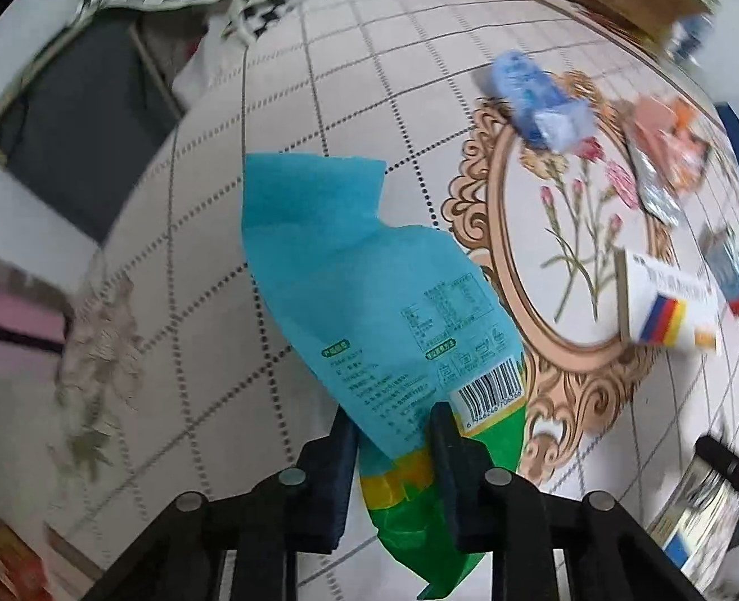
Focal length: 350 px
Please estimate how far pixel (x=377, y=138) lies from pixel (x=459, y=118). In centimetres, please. about 7.2 centimetres
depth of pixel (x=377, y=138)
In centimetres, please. about 23.1 centimetres
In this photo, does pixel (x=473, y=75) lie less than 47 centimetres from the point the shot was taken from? yes
